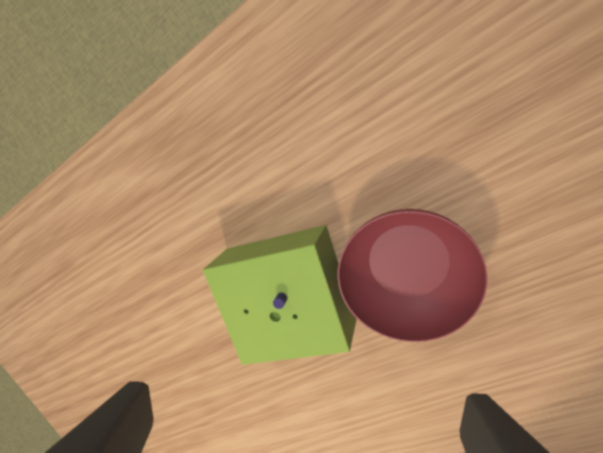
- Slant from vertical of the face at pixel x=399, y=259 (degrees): 90°
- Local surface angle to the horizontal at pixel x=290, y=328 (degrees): 0°
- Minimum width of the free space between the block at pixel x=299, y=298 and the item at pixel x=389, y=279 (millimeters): 4 mm
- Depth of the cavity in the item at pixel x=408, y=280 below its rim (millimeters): 29 mm
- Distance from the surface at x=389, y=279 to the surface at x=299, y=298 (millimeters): 71 mm
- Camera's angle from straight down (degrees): 24°
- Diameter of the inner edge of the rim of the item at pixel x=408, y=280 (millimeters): 91 mm
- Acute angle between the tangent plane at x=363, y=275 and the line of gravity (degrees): 51°
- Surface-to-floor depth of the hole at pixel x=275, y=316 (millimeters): 5 mm
